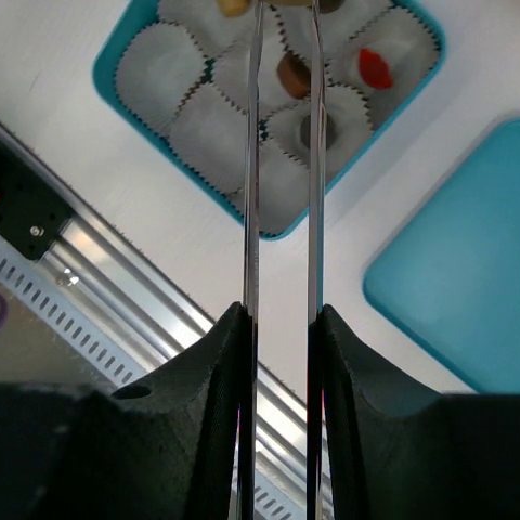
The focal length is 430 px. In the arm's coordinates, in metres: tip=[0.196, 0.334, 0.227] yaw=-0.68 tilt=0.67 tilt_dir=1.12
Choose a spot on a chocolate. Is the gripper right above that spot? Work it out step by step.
Chocolate: at (293, 70)
Going straight down, the gripper lands at: (333, 225)
Offset right in the picture ≈ -0.030 m
Offset up in the picture ≈ 0.115 m
Picture right, in the arm's axes = (cos(yaw), sin(yaw)) = (cos(-0.68), sin(-0.68)) = (0.778, -0.629)
Picture up, in the arm's axes = (-sin(yaw), cos(yaw)) = (0.629, 0.778)
Move = offset right · picture right + offset up · picture up = -0.030 · (0.778, -0.629) + 0.115 · (0.629, 0.778) = (0.049, 0.108) m
Goal = tip + move = (0.196, 0.334) + (0.049, 0.108) = (0.245, 0.442) m
Length of the move = √(0.049² + 0.108²) = 0.119 m
Lined up (within 0.02 m)? 0.119 ≥ 0.02, so no
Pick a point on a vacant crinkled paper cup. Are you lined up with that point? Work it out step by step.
Vacant crinkled paper cup: at (163, 62)
Going straight down, the gripper lands at: (333, 225)
Offset right in the picture ≈ -0.139 m
Offset up in the picture ≈ 0.128 m
Picture right, in the arm's axes = (cos(yaw), sin(yaw)) = (cos(-0.68), sin(-0.68)) = (0.778, -0.629)
Picture up, in the arm's axes = (-sin(yaw), cos(yaw)) = (0.629, 0.778)
Move = offset right · picture right + offset up · picture up = -0.139 · (0.778, -0.629) + 0.128 · (0.629, 0.778) = (-0.028, 0.187) m
Goal = tip + move = (0.196, 0.334) + (-0.028, 0.187) = (0.168, 0.521) m
Length of the move = √((-0.028)² + 0.187²) = 0.189 m
Lined up (within 0.02 m)? 0.189 ≥ 0.02, so no
